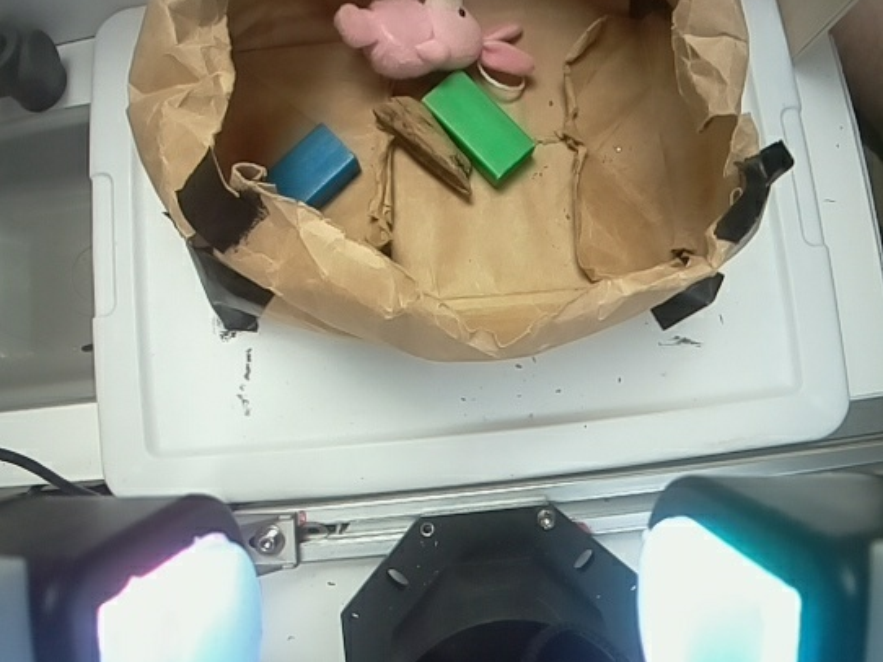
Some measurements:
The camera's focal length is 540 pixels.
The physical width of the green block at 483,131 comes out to 3.2 cm.
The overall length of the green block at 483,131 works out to 6.4 cm.
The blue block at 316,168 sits 29.5 cm from the camera.
